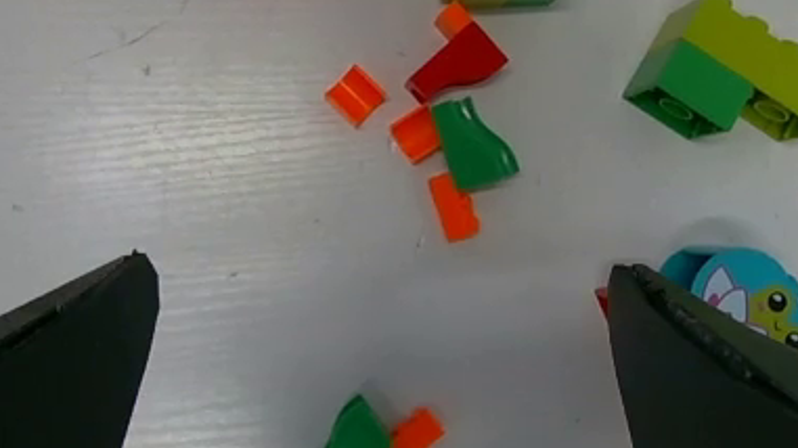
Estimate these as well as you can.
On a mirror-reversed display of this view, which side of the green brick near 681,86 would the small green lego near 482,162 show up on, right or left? right
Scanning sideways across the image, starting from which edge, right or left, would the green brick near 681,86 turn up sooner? right
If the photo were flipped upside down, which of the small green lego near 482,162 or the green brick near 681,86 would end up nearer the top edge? the small green lego
